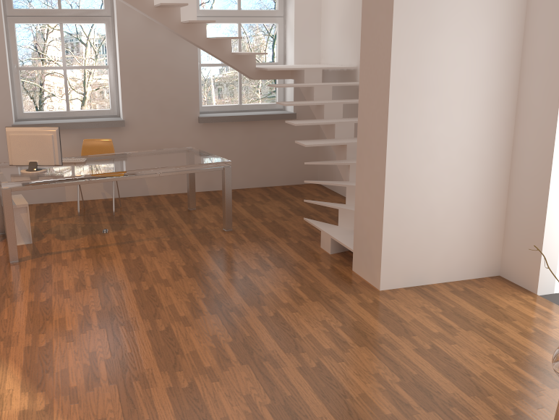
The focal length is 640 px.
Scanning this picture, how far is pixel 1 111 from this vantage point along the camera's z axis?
750cm

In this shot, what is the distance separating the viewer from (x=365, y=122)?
516 centimetres

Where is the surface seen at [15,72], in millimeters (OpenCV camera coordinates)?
(-3229, -1678, 7716)

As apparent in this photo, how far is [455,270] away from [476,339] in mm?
1095

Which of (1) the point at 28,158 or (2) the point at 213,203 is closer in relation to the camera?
(1) the point at 28,158

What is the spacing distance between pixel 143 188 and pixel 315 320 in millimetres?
4369

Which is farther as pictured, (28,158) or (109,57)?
(109,57)

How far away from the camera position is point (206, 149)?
8.46 meters

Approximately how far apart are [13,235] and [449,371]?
12.9 ft

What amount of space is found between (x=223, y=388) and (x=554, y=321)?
8.09 ft

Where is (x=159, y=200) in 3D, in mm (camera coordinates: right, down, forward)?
(-1521, -115, 8060)

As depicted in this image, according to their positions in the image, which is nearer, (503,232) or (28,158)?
(503,232)

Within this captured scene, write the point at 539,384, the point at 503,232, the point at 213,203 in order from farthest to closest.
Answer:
the point at 213,203 > the point at 503,232 > the point at 539,384

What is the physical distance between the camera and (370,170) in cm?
514

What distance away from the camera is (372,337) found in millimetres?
4321

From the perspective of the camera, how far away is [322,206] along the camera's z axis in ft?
25.6

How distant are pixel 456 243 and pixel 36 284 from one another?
346 centimetres

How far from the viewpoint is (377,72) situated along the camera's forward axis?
194 inches

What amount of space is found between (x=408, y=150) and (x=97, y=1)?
255 inches

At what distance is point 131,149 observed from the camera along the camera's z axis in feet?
26.7

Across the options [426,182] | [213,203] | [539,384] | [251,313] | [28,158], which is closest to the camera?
[539,384]

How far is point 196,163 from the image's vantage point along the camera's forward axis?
6.45 m

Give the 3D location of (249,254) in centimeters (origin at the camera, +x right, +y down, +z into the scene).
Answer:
(-28, 42, 601)
